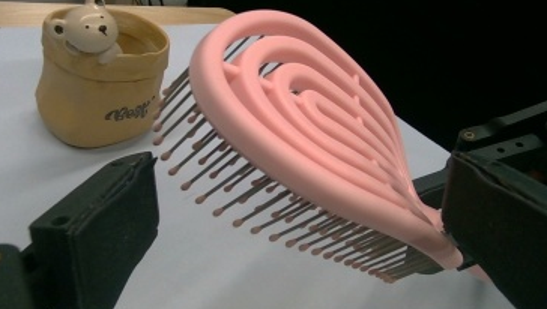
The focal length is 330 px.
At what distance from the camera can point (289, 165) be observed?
7.4cm

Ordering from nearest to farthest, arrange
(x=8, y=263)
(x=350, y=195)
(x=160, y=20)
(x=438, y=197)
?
(x=8, y=263) → (x=350, y=195) → (x=438, y=197) → (x=160, y=20)

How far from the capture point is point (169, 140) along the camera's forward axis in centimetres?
27.1

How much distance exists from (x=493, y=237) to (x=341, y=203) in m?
0.04

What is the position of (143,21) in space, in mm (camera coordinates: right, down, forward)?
(-100, -102, 245)

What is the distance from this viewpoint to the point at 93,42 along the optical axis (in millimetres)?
177

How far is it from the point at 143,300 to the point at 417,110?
115.4 centimetres

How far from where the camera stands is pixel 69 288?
6.5 cm

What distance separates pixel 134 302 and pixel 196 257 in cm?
4.4

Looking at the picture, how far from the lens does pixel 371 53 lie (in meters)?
1.19

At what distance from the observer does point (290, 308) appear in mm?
206

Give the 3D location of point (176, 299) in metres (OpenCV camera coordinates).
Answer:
(-0.055, 0.081, 0.183)

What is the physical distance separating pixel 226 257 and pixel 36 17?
1.177ft

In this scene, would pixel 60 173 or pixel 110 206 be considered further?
pixel 60 173

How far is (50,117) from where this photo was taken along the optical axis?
21.6 centimetres

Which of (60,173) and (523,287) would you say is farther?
(60,173)

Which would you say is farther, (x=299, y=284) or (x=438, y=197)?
(x=299, y=284)

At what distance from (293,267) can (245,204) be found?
0.06 m

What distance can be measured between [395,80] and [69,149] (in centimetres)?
113.7

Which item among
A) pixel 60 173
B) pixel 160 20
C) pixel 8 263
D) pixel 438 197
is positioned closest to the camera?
pixel 8 263

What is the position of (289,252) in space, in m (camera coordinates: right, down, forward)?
(0.011, 0.071, 0.237)

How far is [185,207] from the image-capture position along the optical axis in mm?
230

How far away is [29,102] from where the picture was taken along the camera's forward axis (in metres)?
0.24
